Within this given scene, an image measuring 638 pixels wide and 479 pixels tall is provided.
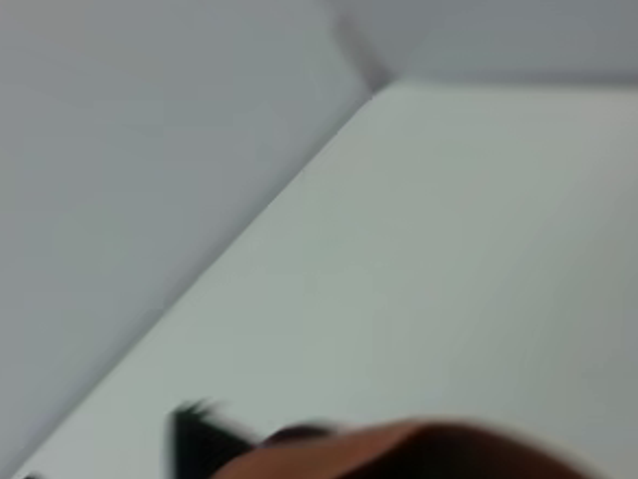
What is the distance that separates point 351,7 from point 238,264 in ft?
0.63

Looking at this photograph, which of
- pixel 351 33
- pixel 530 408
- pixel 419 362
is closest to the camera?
pixel 530 408

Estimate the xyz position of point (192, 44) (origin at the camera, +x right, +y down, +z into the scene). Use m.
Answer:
(-0.087, -0.134, 0.909)

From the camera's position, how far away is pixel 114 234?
90.9 cm

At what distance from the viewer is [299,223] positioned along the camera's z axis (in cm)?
87.7

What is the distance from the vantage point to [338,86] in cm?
96.2

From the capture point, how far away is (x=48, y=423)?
2.992 ft

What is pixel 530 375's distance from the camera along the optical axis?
1.950ft

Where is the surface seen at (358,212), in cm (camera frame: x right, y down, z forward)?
(2.5, -1.7, 83.3)

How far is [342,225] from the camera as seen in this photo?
83.3cm

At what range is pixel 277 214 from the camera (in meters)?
0.91

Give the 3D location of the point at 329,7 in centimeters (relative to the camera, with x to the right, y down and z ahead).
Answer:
(0.8, -16.3, 93.4)

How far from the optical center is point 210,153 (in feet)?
3.05

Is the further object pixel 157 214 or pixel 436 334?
pixel 157 214

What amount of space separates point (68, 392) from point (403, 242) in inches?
11.35

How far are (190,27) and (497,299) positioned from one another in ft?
1.15

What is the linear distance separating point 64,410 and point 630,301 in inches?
18.26

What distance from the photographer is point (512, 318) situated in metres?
0.64

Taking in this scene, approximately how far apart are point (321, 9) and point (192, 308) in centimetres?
23.6

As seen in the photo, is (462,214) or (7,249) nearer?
(462,214)

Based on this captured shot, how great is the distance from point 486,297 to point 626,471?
0.17 m

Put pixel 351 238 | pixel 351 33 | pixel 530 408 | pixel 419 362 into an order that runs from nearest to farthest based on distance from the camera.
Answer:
pixel 530 408 → pixel 419 362 → pixel 351 238 → pixel 351 33

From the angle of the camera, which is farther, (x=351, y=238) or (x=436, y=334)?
(x=351, y=238)
